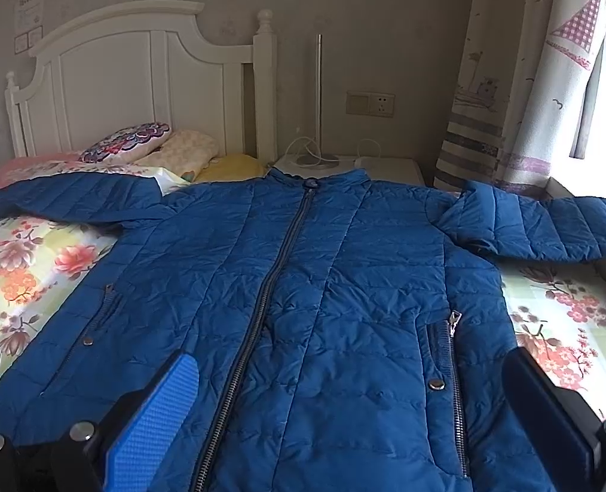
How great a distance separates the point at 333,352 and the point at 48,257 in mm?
465

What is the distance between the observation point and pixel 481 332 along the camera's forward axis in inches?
12.65

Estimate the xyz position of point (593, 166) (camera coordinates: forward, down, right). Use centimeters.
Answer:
(70.0, -20.7, 71.9)

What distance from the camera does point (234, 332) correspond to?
0.334 meters

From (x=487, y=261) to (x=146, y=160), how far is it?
1.062 m

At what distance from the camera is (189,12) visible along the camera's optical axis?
1147mm

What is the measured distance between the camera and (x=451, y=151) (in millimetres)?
994

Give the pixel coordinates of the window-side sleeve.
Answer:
(584,227)

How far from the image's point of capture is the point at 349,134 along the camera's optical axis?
1.317 metres

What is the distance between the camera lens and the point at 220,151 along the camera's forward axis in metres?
1.388

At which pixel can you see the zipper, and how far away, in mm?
(256, 323), 345 mm

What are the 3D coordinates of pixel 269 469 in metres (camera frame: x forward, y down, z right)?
(0.212, 0.146, -0.026)

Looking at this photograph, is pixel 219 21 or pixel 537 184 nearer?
pixel 537 184

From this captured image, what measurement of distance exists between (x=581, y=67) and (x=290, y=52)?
0.995 meters

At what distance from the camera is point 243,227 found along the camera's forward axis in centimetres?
51.9

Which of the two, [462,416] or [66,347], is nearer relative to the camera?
[462,416]

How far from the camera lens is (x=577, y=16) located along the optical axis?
15.68 inches

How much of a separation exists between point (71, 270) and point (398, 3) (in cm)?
123.1
